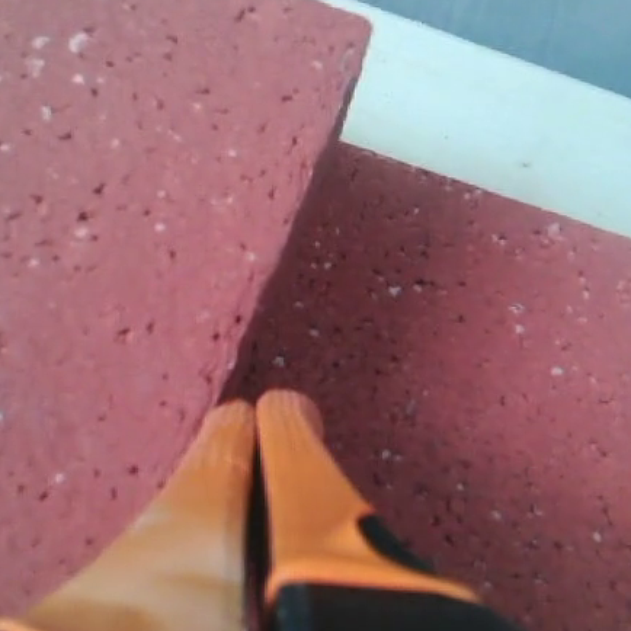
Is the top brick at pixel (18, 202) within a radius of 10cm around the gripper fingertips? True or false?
true
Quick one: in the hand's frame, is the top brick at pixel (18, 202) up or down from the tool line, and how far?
up 3.7cm
